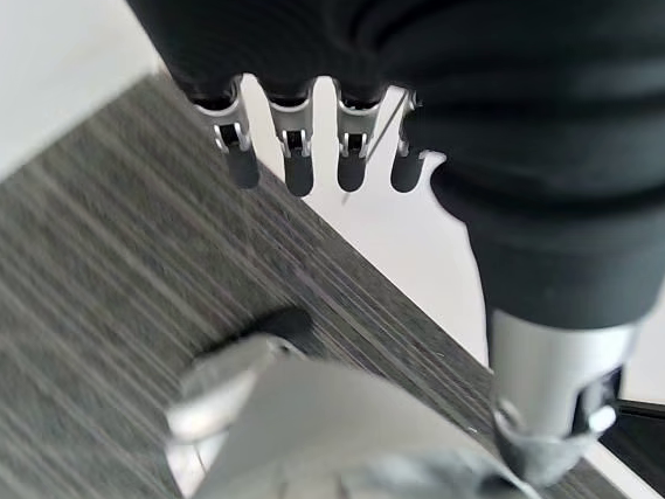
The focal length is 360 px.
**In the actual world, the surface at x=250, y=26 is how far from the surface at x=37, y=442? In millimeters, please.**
639 millimeters

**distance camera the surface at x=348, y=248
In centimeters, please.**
62.7 centimeters

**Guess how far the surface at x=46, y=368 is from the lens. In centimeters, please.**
51.7 centimeters

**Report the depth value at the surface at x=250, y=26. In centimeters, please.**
6.9 centimeters

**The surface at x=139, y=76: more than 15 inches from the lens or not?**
yes

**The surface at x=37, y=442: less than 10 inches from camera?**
no

